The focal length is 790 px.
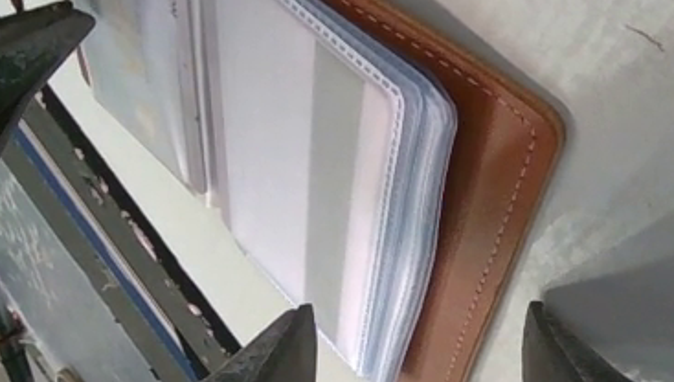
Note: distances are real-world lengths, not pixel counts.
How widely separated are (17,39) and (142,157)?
0.278 ft

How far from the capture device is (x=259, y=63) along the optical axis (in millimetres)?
160

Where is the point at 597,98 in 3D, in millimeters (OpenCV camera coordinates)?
(37, -13, 110)

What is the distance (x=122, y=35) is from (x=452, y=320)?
116mm

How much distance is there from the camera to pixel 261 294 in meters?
0.255

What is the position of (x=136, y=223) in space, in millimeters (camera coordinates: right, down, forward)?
(-79, 13, 328)

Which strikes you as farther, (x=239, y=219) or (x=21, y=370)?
(x=21, y=370)

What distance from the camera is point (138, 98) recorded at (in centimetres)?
22.7

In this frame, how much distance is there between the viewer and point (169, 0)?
0.184 m

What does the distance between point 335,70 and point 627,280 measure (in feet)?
0.197

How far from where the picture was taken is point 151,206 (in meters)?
0.302

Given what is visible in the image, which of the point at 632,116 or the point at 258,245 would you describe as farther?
the point at 258,245

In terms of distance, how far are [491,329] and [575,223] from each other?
0.042 m

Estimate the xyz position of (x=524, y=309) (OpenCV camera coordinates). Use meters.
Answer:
(0.036, 0.023, 0.148)

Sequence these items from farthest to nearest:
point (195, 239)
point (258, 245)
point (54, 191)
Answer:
point (54, 191)
point (195, 239)
point (258, 245)

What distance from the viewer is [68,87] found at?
310 millimetres

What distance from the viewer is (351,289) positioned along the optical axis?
174 millimetres

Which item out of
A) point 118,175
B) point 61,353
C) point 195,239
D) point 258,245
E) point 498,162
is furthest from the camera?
point 61,353

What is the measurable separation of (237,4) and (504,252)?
0.228 ft

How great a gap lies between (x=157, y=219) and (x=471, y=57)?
0.670 ft

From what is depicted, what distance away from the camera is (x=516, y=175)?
126mm

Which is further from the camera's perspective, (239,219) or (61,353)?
(61,353)

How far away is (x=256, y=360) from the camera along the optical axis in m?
0.114
